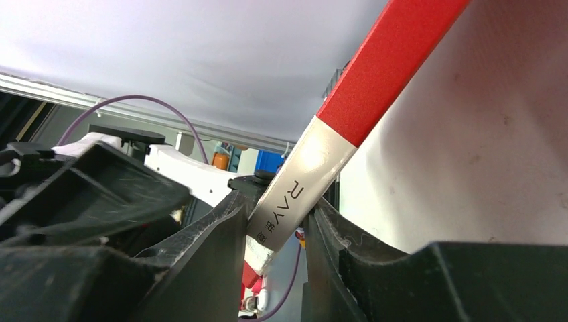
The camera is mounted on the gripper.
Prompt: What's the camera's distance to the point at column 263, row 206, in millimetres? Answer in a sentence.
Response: The depth of the point at column 263, row 206 is 127 mm.

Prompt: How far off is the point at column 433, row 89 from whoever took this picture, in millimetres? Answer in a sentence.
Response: The camera is separated from the point at column 433, row 89 by 272 mm.

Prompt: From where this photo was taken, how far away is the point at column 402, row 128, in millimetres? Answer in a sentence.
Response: In this image, the depth of the point at column 402, row 128 is roughly 310 mm.

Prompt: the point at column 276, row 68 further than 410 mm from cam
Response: Yep.

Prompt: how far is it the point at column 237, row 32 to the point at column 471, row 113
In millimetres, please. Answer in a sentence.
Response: The 3D distance between the point at column 237, row 32 and the point at column 471, row 113 comes to 449 mm.

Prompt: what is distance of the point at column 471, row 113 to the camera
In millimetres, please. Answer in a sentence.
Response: The scene depth at the point at column 471, row 113 is 218 mm.

